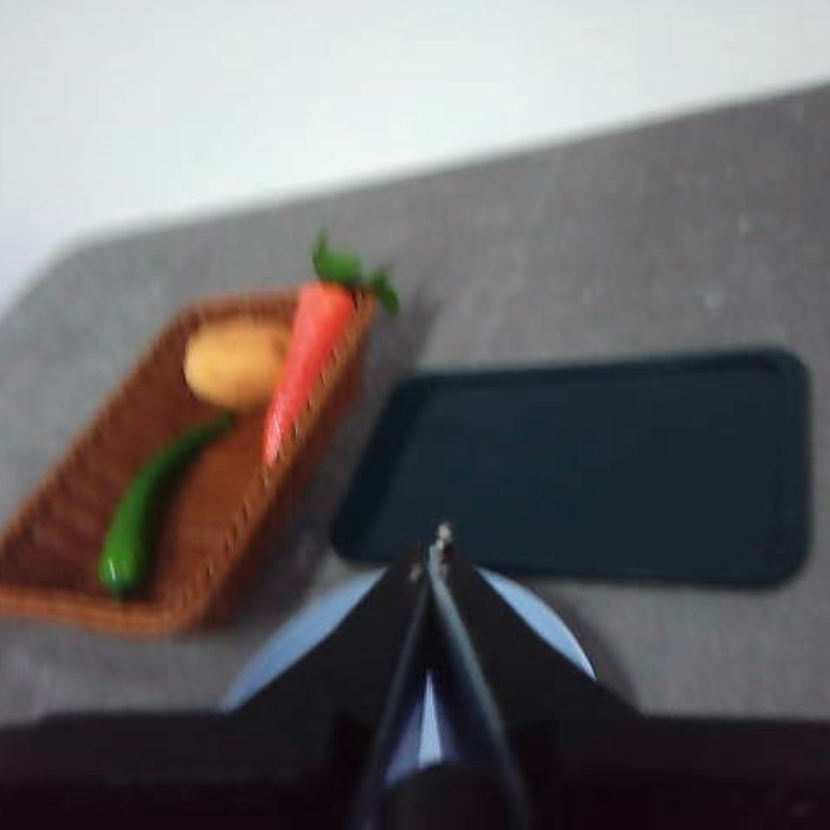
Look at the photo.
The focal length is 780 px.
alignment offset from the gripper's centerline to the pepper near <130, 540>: Left: 19 centimeters, down: 18 centimeters.
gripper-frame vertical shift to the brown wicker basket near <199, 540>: Down: 19 centimeters.
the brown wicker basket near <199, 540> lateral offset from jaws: Left: 15 centimeters.
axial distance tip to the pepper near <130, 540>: 32 centimeters.
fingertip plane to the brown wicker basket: 34 centimeters.
